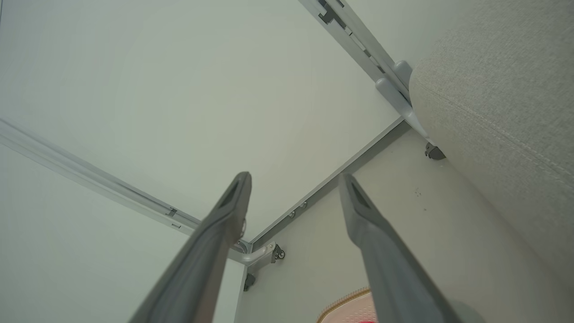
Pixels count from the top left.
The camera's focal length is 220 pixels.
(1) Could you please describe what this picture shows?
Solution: Two grey gripper fingers point toward a pale floor, with white panels on wheeled stands, a light fabric-covered surface on the right, and part of a rounded object with a tan rim and some red at the bottom edge.
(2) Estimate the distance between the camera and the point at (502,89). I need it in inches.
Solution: 9.0 inches
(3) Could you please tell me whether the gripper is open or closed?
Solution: The gripper is open.
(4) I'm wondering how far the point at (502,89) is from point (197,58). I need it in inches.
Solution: 27.8 inches
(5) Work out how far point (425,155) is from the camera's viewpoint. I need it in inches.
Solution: 26.3 inches
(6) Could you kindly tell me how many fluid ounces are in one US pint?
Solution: 16 US fluid ounces.
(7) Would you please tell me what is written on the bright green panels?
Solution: The panels are white, with no visible writing.
